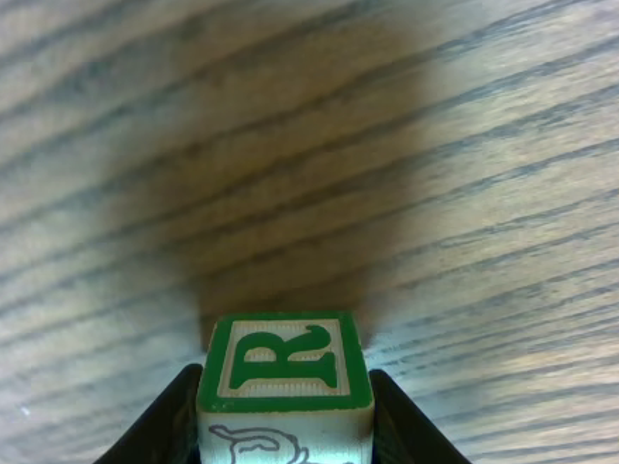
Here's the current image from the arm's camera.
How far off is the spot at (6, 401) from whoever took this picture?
10.8 cm
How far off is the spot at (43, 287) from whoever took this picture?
9.7 cm
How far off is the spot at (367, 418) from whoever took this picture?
7.5 cm
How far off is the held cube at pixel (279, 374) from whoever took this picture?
8.0 cm
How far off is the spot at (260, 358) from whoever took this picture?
8.4 cm
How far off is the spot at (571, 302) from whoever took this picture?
10.4 cm
